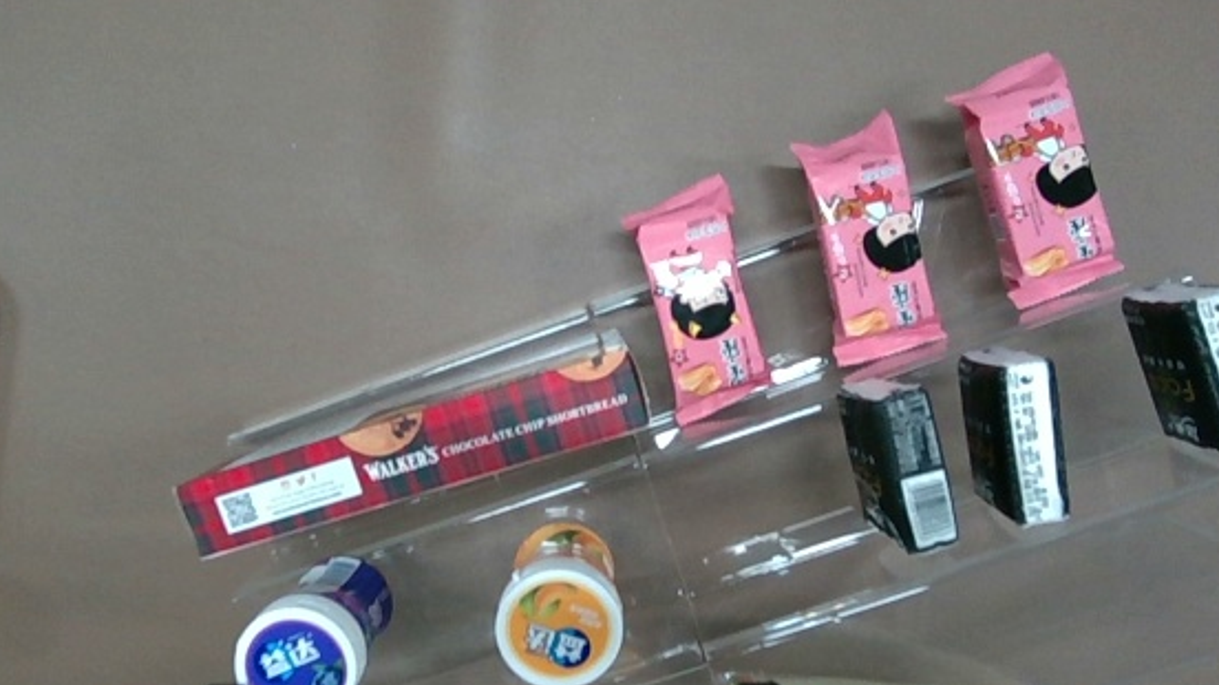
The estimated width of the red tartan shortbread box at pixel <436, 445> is 4 cm.
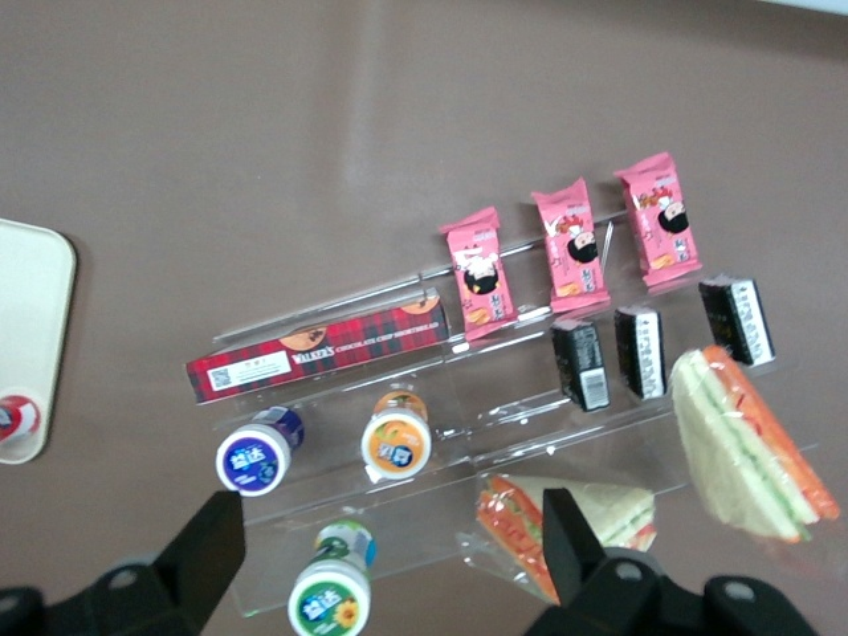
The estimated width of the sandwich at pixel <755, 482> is 8 cm.
